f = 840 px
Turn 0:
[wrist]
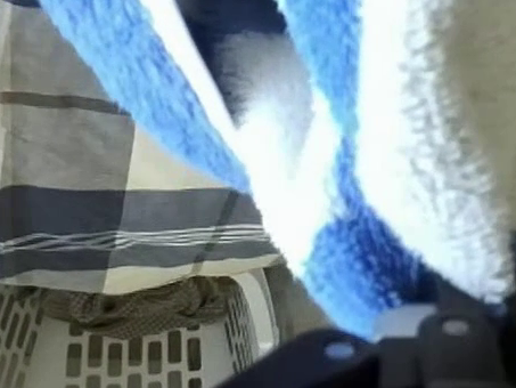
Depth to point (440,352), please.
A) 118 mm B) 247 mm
A)

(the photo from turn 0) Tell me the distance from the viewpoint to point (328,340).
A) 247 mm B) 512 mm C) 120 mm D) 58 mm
C)

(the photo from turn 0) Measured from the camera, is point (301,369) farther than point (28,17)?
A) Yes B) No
B)

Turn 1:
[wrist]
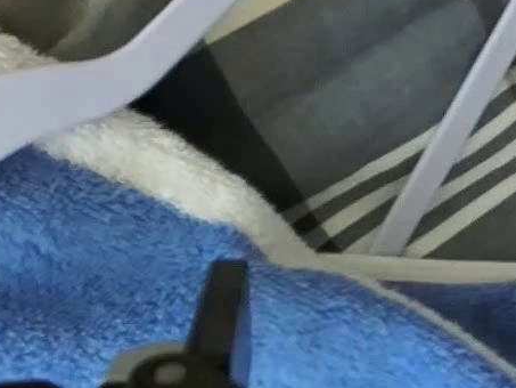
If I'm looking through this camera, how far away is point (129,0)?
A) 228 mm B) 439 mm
A)

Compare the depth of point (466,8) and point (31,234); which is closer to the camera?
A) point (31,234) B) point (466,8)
A)

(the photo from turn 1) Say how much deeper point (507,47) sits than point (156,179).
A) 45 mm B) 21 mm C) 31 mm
A)

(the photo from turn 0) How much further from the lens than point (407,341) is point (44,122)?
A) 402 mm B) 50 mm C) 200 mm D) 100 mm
A)

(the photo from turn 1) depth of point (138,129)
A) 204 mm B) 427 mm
A)

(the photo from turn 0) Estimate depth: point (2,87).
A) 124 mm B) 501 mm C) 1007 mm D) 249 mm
B)

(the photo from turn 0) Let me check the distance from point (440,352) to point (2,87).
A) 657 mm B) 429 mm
B)

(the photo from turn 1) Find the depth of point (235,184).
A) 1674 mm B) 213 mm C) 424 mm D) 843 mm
B)

